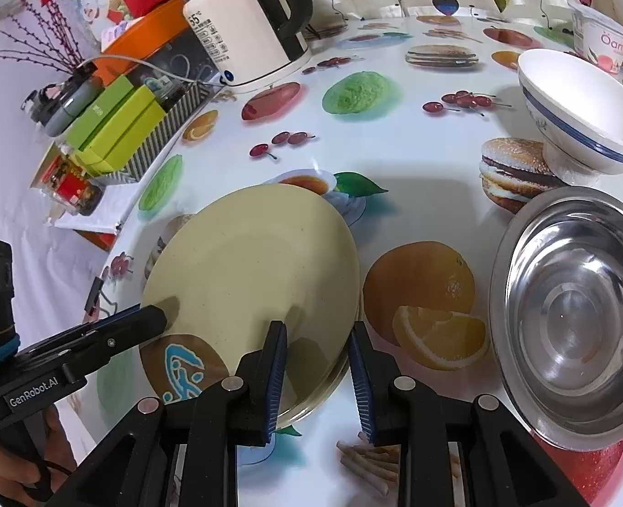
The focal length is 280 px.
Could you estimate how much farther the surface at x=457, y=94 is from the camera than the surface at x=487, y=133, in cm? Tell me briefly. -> I'd say 3.3 cm.
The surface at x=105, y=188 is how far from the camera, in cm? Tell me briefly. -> The surface at x=105, y=188 sits about 44.9 cm away.
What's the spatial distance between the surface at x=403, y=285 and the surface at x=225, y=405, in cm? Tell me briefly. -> About 11.9 cm, straight-line.
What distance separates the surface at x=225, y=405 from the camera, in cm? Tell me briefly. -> The depth is 6.6 cm.
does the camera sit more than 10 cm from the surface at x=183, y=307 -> Yes.
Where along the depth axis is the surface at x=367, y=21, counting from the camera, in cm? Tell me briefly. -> I'd estimate 39.0 cm.
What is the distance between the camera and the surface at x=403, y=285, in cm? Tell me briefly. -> 15.4 cm.
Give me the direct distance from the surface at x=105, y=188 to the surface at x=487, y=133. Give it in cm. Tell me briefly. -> My estimate is 62.5 cm.
